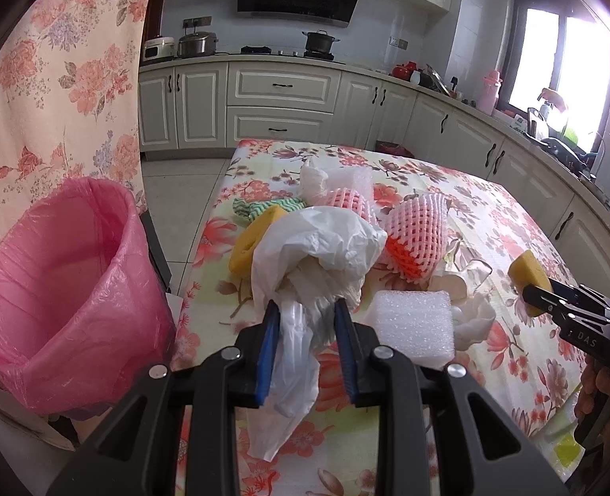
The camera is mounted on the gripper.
the spot at pixel (447, 166) behind the spot at pixel (149, 354) (depth) ... 103.0 cm
measured depth of the spot at pixel (150, 374) ... 6.1 cm
distant one of the spot at pixel (113, 220), the spot at pixel (266, 74) ... the spot at pixel (266, 74)
farther one between the spot at pixel (320, 66) and the spot at pixel (300, 288) ... the spot at pixel (320, 66)
